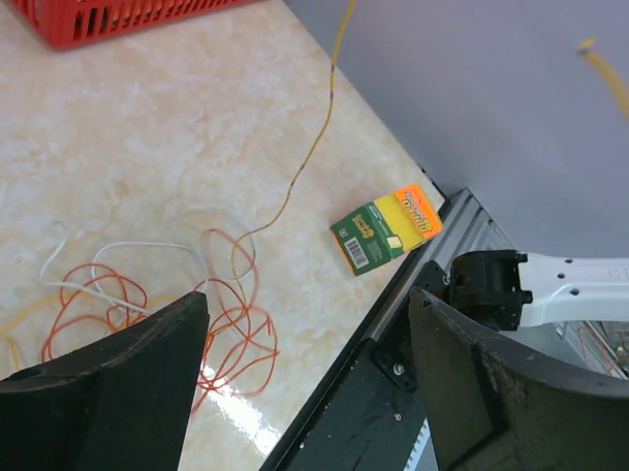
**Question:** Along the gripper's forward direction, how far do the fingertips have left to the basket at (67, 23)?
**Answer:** Around 12.0 inches.

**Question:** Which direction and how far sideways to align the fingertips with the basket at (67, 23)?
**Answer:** Left by 8.6 inches.

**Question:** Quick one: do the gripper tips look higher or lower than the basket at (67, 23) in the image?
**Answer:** Lower.

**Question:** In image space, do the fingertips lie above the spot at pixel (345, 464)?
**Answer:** Yes.

